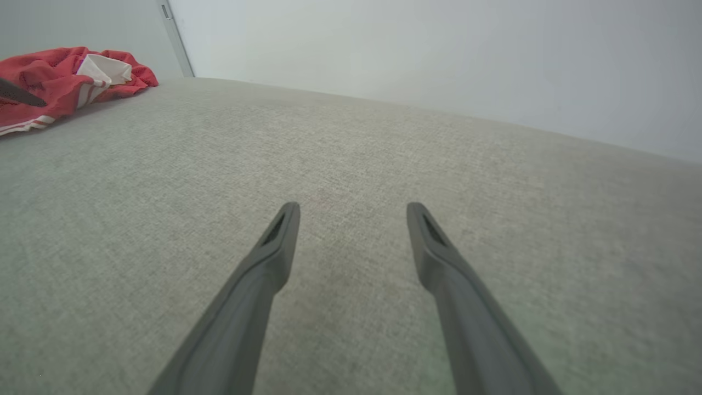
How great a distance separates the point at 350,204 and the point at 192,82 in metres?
0.439

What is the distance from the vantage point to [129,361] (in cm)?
8.7

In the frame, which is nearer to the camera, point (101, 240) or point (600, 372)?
point (600, 372)

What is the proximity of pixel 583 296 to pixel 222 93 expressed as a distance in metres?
0.401

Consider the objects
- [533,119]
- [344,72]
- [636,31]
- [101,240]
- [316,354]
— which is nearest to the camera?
[316,354]

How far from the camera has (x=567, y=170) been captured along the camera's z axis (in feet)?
0.553

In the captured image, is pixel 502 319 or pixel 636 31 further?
pixel 636 31

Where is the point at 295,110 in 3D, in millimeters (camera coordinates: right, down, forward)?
(-56, -88, 281)

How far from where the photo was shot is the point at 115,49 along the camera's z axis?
661 millimetres

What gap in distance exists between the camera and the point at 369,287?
10.5 centimetres

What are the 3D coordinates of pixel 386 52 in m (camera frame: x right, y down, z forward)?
(0.067, -0.254, 0.475)

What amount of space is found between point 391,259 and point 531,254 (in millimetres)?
61

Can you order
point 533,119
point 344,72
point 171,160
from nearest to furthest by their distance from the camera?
point 171,160 < point 533,119 < point 344,72

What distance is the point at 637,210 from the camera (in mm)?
134

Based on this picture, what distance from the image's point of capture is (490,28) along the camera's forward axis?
0.376 meters

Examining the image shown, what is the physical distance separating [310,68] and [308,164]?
482mm

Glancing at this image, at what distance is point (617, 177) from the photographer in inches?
6.39

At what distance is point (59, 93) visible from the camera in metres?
0.278

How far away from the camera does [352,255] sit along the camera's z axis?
0.117 metres

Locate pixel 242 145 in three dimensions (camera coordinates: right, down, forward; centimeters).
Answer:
(-8.3, -3.9, 20.9)

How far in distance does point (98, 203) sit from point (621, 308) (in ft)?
0.863

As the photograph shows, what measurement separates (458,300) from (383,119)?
0.209m
